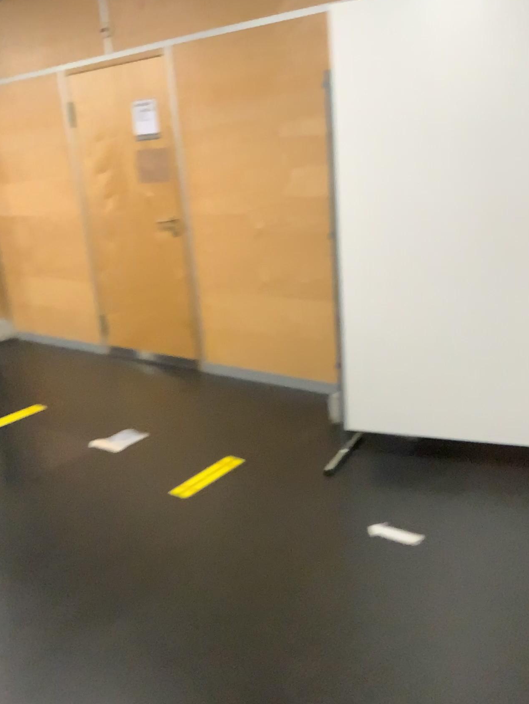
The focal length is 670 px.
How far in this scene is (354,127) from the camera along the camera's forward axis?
2696mm

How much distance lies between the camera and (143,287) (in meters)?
4.57

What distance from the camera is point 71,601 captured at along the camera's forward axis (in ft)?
7.52

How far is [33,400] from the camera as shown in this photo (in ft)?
13.9

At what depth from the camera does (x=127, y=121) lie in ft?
13.9

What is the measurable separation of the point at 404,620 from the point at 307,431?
1.49 m

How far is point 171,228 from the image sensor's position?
14.3ft

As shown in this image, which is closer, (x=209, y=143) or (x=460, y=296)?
(x=460, y=296)

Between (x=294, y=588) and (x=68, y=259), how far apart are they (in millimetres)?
3383

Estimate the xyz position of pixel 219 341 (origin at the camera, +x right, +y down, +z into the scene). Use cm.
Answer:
(-30, -7, 441)

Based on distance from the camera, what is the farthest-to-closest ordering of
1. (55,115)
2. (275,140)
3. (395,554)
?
(55,115)
(275,140)
(395,554)

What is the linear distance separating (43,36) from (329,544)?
3.94 m

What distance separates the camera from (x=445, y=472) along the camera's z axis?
298cm

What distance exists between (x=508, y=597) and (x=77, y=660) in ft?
4.43

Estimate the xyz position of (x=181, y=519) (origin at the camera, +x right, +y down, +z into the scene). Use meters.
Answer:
(-0.34, 0.69, 2.74)

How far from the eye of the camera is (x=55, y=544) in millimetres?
2645

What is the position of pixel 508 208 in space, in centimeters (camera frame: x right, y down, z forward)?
(95, -56, 264)

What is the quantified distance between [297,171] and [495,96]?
1419 mm

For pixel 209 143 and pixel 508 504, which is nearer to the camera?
pixel 508 504

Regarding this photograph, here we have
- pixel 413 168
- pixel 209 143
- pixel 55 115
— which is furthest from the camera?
pixel 55 115

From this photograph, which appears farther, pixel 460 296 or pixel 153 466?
pixel 153 466

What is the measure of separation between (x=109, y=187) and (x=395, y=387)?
258cm

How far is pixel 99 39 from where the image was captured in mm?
4355
